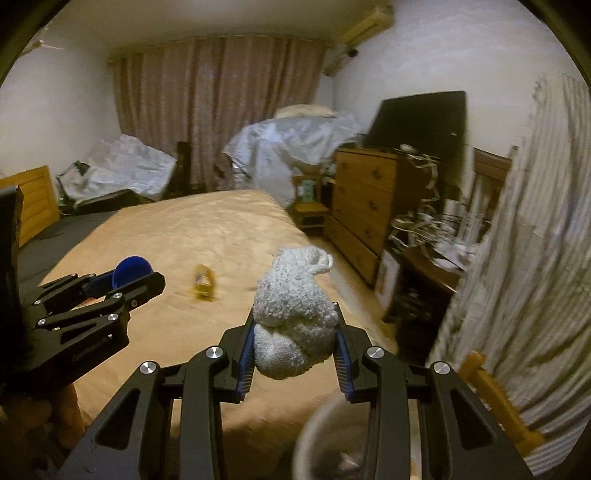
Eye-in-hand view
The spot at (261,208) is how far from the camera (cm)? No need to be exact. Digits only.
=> 106
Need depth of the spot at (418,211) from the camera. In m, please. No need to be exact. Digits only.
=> 1.06
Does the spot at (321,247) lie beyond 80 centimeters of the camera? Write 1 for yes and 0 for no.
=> 1
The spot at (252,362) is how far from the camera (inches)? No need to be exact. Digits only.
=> 3
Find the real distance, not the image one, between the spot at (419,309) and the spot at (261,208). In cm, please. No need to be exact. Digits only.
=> 83
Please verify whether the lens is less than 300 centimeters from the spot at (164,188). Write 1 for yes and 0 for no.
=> 1
